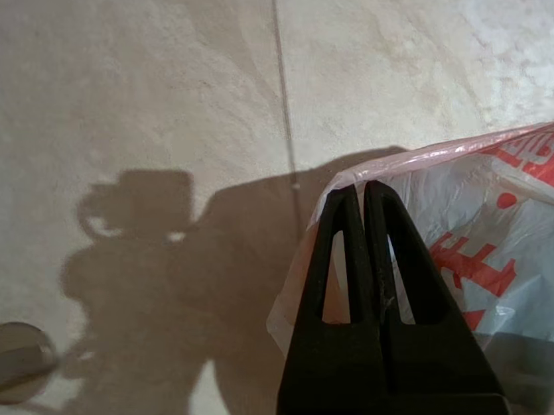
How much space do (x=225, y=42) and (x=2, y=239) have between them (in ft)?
0.748

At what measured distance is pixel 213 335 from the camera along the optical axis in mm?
350

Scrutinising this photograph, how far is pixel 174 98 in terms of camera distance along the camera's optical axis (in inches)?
14.07

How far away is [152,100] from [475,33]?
0.948 feet

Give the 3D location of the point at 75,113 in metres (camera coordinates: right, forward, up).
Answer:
(-0.154, 0.351, 0.073)

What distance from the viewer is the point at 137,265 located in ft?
1.145

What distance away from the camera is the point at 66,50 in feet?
1.156

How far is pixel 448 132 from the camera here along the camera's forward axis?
1.219ft

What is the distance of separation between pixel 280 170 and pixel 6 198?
0.207 m

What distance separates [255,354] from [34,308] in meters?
0.169

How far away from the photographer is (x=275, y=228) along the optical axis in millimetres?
358

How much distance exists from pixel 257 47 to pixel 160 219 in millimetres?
162

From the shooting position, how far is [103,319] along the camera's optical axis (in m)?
0.345

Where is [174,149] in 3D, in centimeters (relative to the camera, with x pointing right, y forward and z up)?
(-8.1, 35.6, 4.6)

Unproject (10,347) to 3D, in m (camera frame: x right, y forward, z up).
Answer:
(-0.196, 0.337, -0.104)

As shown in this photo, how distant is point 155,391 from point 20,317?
0.115 m

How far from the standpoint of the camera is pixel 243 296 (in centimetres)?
35.3

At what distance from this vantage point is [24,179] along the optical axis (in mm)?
345
